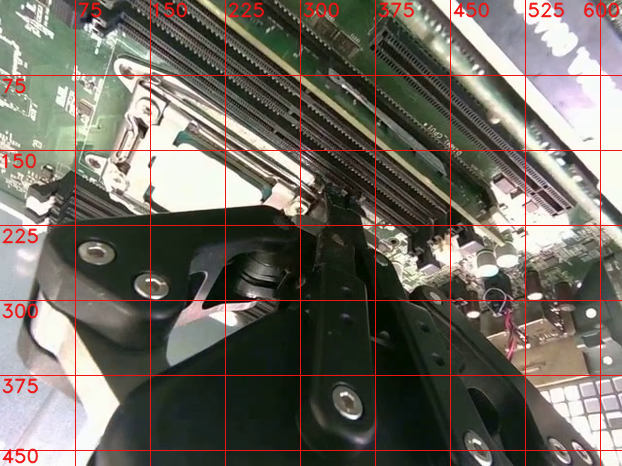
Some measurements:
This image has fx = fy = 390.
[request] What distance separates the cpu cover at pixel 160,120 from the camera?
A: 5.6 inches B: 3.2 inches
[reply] A
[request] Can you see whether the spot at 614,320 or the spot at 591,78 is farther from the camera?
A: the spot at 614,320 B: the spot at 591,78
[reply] A
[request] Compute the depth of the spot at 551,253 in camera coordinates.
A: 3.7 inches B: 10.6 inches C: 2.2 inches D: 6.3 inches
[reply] D
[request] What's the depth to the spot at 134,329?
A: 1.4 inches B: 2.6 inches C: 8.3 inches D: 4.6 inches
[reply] B
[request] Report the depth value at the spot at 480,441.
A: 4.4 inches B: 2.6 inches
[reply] B
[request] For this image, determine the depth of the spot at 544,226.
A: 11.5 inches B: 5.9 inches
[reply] B
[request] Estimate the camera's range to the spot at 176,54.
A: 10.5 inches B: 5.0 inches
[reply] B
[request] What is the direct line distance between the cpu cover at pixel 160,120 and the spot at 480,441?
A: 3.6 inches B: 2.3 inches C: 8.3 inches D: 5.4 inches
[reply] D
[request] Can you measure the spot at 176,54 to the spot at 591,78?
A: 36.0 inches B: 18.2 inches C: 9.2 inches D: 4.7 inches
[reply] D
